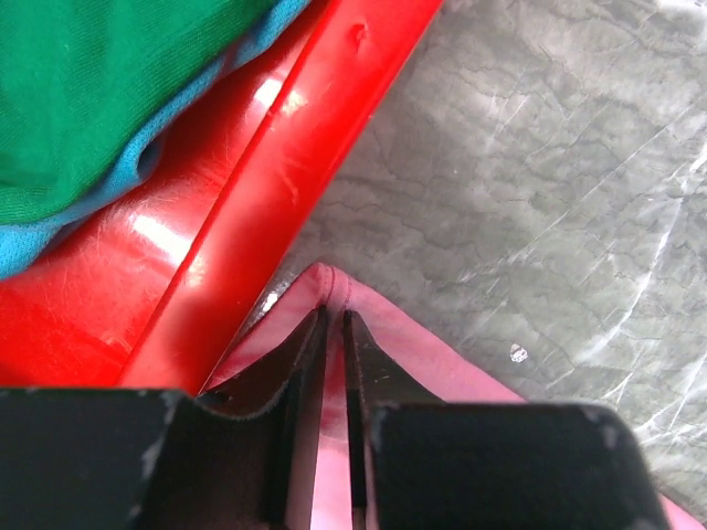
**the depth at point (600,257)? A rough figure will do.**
148 millimetres

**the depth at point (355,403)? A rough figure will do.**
73 millimetres

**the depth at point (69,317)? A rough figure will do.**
152 millimetres

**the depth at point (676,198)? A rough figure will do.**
143 millimetres

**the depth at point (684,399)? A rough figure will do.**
160 millimetres

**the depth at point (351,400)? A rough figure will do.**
77 millimetres

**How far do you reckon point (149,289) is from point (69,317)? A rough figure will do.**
32 millimetres

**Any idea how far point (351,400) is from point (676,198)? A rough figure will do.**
136 millimetres

